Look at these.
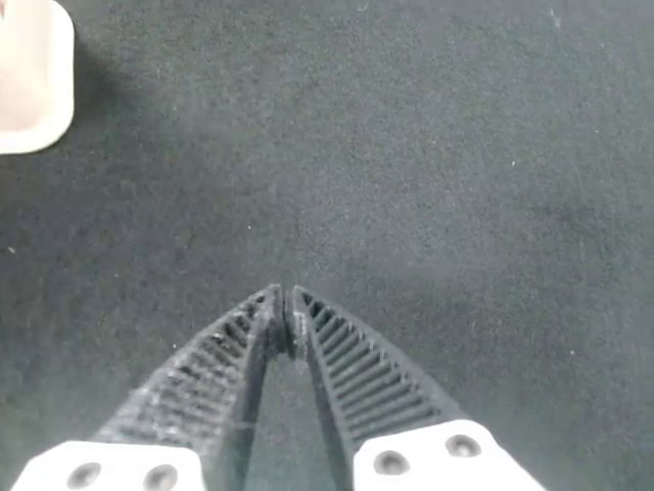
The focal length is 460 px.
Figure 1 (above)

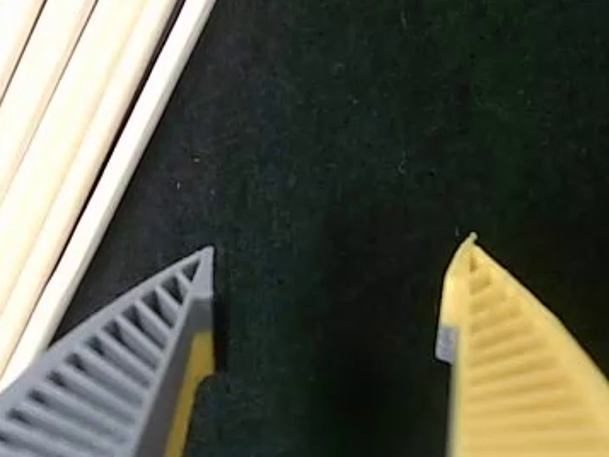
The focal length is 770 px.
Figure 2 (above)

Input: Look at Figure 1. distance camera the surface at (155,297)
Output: 17.5 centimeters
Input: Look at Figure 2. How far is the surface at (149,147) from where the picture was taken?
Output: 16.2 centimeters
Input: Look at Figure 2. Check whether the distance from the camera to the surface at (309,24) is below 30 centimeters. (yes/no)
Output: Yes
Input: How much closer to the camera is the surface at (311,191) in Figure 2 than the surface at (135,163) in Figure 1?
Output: 3.4 centimeters
